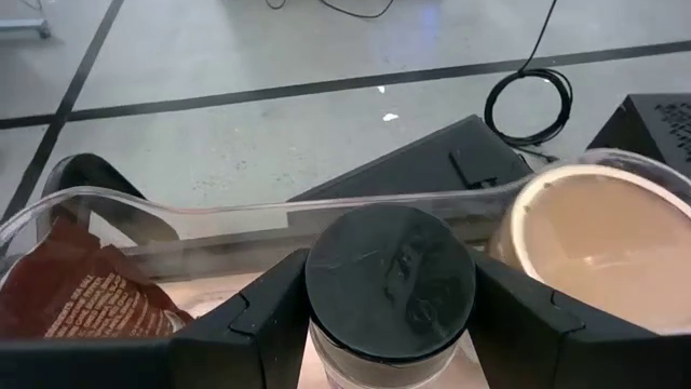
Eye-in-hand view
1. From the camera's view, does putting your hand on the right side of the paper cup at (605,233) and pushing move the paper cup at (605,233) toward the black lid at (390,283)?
Yes
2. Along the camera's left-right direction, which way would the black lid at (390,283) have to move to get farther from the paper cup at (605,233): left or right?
Left
